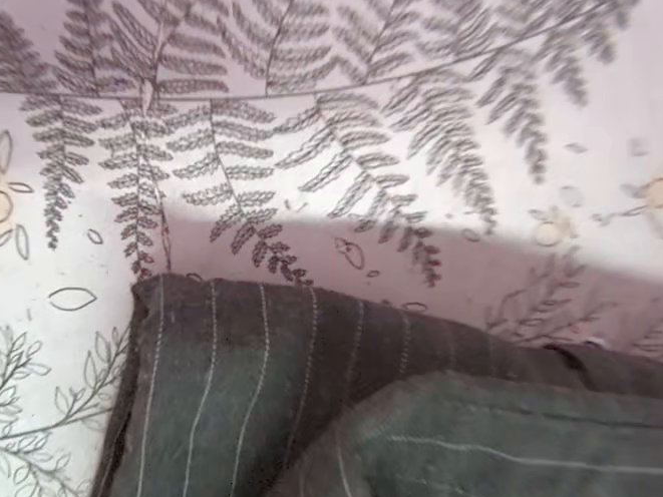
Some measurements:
1. How far is the spot at pixel (267,358) from where the picture was taken?
A: 6.2 cm
B: 14.6 cm
C: 9.5 cm
D: 22.4 cm
B: 14.6 cm
2. How far is the spot at pixel (219,393) from where the picture was taken?
A: 28.1 cm
B: 14.2 cm
B: 14.2 cm
3. How far is the spot at pixel (133,257) from where the picture was taken?
A: 15.7 cm
B: 38.4 cm
C: 24.6 cm
D: 10.1 cm
A: 15.7 cm
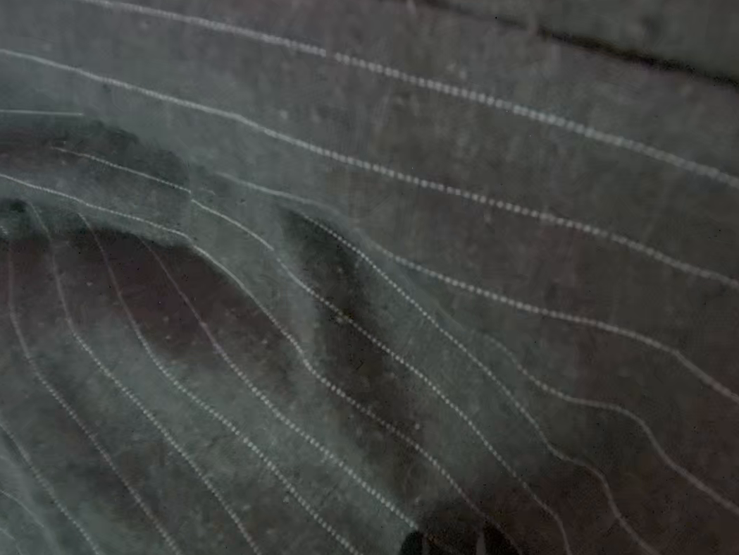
4. How far is the spot at pixel (31,289) from where the picture was taken?
A: 13.9 cm
B: 23.7 cm
C: 40.3 cm
A: 13.9 cm
5. How far is the spot at pixel (253,91) from where the picture was taken?
A: 5.3 cm
B: 9.6 cm
B: 9.6 cm
6. How far is the spot at pixel (72,75) from where the picture was taken?
A: 24.0 cm
B: 12.5 cm
B: 12.5 cm
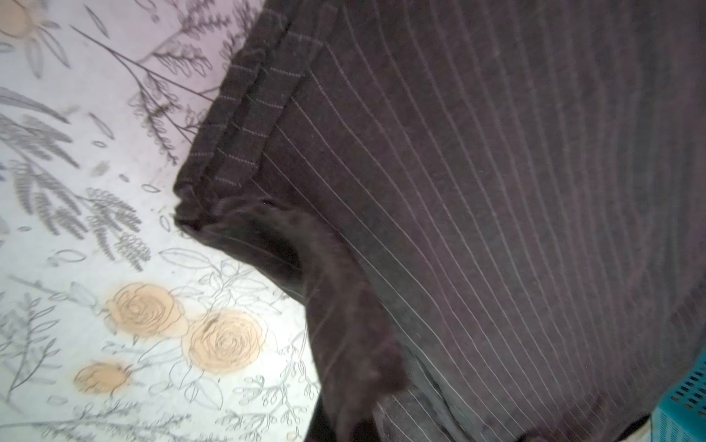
7. How far is the spot at pixel (294,27) from where the picture was taken?
A: 37.6 cm
B: 75.4 cm
C: 9.4 cm
D: 18.8 cm
C: 9.4 cm
8. How far is the spot at pixel (489,141) from where the picture was taken?
A: 6.4 cm
B: 3.2 cm
C: 12.6 cm
D: 25.1 cm
C: 12.6 cm
9. How far is the spot at pixel (593,27) from where the picture was taken?
A: 12.1 cm
B: 61.1 cm
C: 35.6 cm
D: 20.7 cm
A: 12.1 cm
